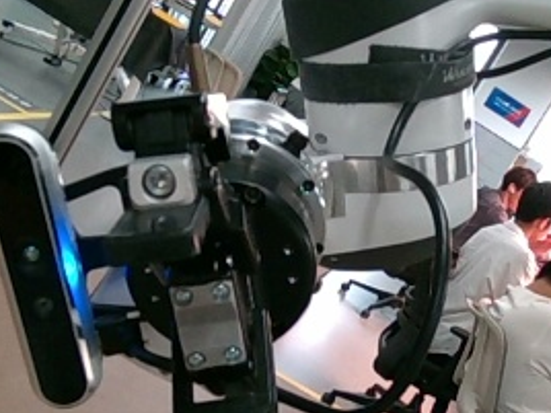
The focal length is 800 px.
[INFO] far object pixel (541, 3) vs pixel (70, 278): Pixel (541, 3).
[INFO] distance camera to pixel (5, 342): 39.6 inches.
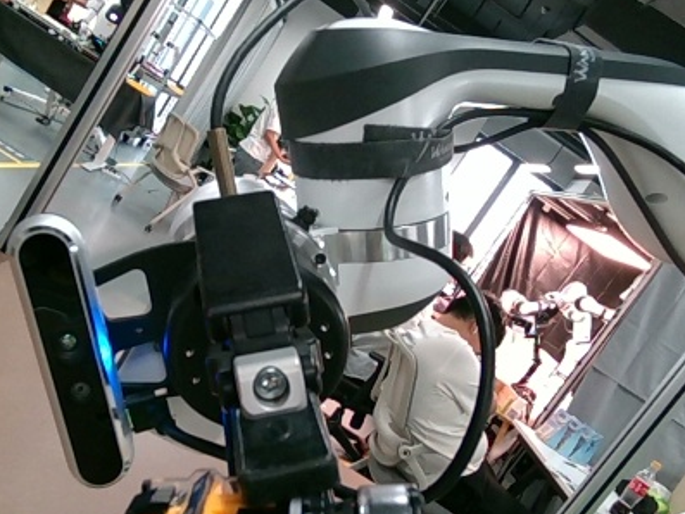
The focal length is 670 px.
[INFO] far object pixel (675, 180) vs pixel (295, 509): Pixel (675, 180).
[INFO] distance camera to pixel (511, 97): 14.2 inches.
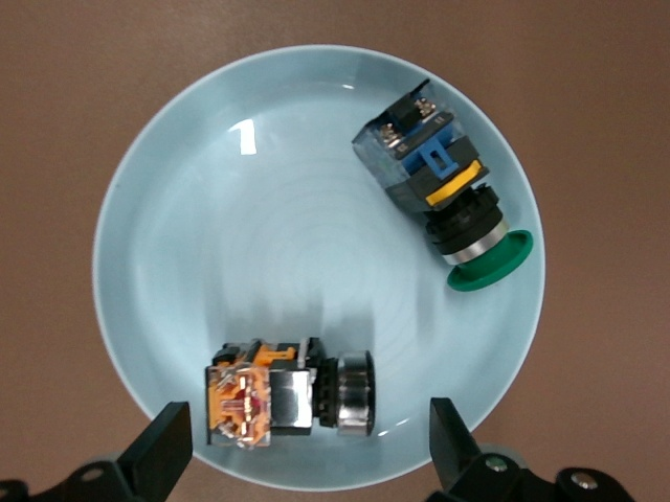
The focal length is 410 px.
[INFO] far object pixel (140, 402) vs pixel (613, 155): Pixel (613, 155).
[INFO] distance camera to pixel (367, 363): 6.4 inches.
